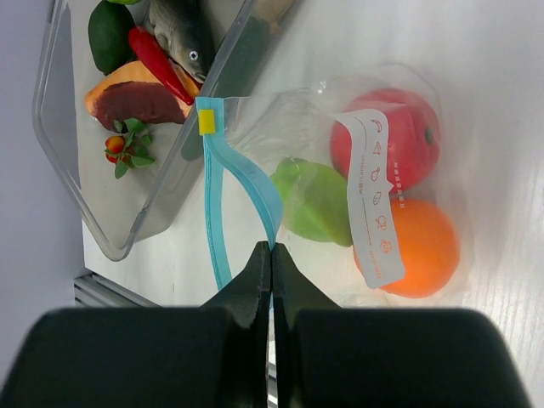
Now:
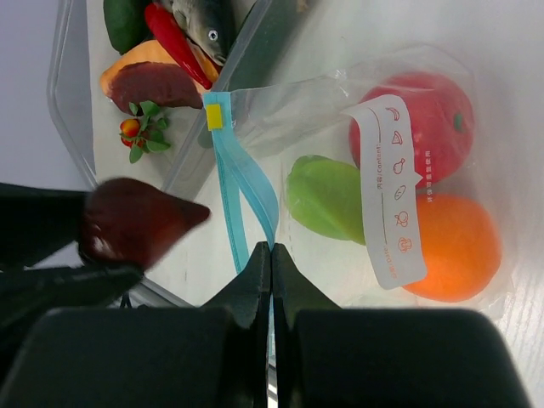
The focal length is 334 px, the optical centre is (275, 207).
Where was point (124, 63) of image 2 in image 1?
[109, 83]
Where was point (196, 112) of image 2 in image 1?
[179, 127]
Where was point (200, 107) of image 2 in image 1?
[182, 122]
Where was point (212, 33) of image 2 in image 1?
[193, 53]
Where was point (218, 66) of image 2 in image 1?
[199, 84]
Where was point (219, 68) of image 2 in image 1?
[200, 85]
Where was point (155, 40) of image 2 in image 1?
[139, 61]
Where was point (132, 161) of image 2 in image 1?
[117, 177]
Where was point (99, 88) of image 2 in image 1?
[83, 108]
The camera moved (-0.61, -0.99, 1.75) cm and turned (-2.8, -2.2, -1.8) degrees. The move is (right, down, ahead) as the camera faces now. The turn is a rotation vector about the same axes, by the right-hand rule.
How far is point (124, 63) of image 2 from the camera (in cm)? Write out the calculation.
In image 1: (109, 83)
Lens distortion: small
With the camera's turn undone = (109, 83) rotated by (2.8, 2.2, 1.8) degrees = (126, 62)
Shift in x = 126 - 124 = 2 px, too small to triangulate
Depth by eye: about 45.8 cm
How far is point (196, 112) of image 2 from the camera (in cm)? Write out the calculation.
In image 1: (179, 127)
Lens distortion: small
With the camera's turn undone = (179, 127) rotated by (2.8, 2.2, 1.8) degrees = (194, 108)
Shift in y = 108 - 112 = -4 px, too small to triangulate
Depth by eye: about 42.5 cm
